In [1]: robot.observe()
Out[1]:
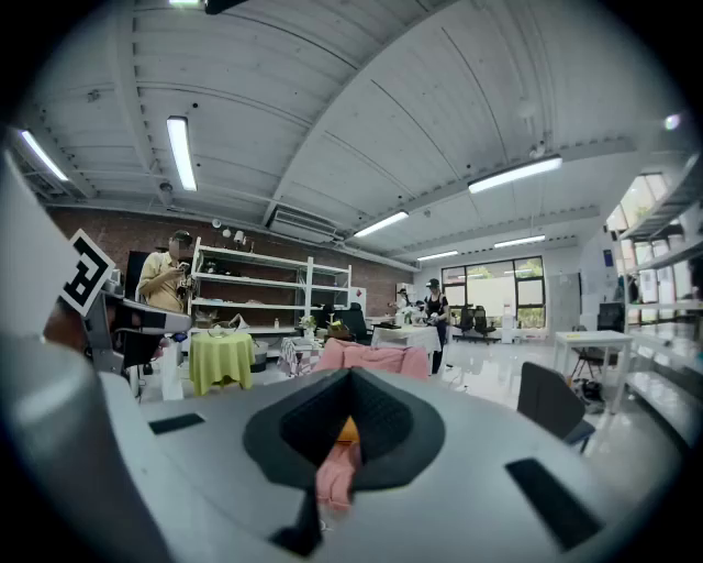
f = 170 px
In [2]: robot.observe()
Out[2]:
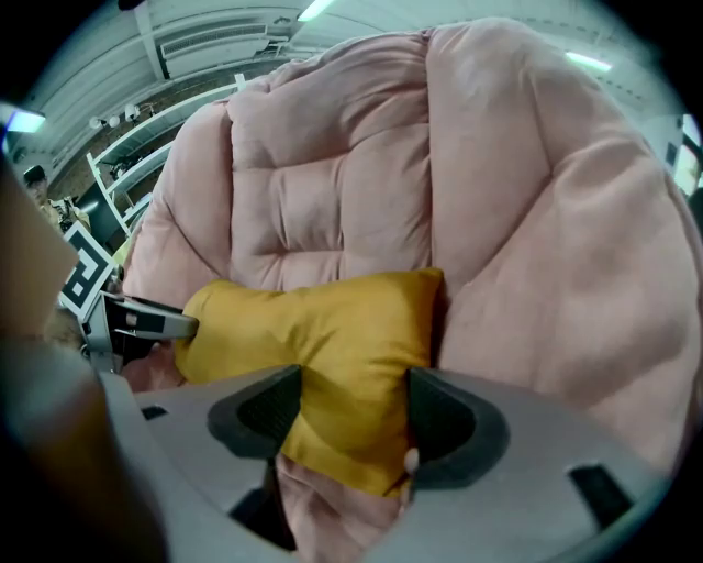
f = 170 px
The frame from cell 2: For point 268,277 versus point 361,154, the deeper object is point 268,277.
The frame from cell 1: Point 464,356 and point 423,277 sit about 302 cm from each other.
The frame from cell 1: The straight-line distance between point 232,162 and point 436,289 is 348 cm.
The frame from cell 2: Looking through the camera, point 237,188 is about 24 cm away.
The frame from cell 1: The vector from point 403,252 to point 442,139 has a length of 348 cm.
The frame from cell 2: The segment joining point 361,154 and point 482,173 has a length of 15 cm.
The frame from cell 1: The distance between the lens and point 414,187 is 222 cm.
